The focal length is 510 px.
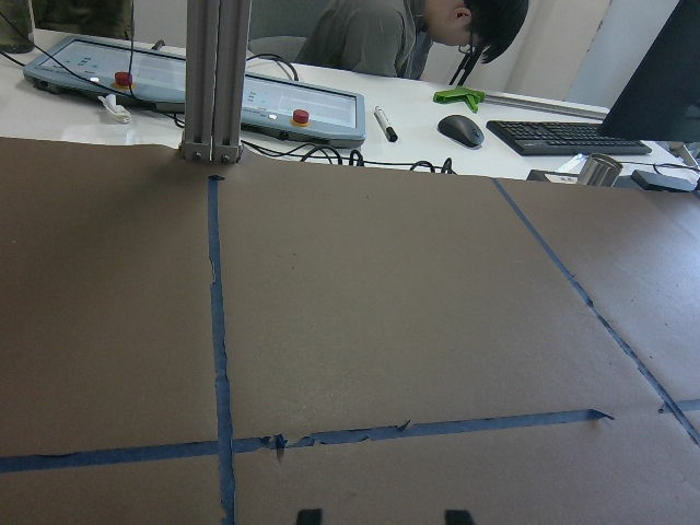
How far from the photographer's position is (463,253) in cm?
58.5

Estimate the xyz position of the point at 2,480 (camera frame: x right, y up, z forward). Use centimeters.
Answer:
(-20.3, -12.5, 29.4)

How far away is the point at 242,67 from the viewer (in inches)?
21.47

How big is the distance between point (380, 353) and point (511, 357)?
0.417ft

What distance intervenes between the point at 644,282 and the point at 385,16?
0.93 metres

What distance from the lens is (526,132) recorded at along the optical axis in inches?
46.71

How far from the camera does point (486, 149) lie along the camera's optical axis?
1.11 m

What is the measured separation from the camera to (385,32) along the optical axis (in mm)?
1266

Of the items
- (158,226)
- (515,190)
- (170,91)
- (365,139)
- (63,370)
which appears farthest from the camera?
(365,139)

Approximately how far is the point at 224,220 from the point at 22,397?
0.835 feet

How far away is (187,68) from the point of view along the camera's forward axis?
535 mm

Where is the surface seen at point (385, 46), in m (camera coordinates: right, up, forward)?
(0.089, 0.555, 1.289)

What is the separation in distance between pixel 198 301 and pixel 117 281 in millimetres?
71

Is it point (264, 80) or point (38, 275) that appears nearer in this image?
point (38, 275)

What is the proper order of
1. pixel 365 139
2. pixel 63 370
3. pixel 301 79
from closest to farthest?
1. pixel 63 370
2. pixel 365 139
3. pixel 301 79

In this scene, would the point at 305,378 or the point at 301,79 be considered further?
the point at 301,79

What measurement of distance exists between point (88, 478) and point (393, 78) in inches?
49.05

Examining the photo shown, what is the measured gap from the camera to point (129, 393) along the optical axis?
35.7 cm

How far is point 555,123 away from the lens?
1.29 m

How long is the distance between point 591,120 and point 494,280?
1.09m

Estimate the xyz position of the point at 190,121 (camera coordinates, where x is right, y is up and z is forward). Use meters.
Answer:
(-0.180, 0.161, 0.572)

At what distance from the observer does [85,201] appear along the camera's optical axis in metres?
0.51

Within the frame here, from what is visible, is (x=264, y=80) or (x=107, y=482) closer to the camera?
(x=107, y=482)
